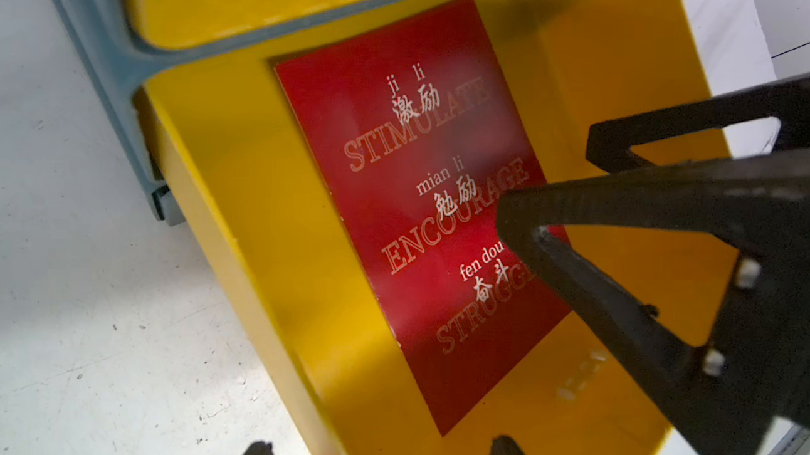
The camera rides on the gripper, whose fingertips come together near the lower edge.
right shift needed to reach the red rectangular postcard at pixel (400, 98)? Yes
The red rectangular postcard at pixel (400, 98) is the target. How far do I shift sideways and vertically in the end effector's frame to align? Right 1.1 centimeters, then up 5.3 centimeters
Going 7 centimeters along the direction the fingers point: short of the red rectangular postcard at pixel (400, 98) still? Yes
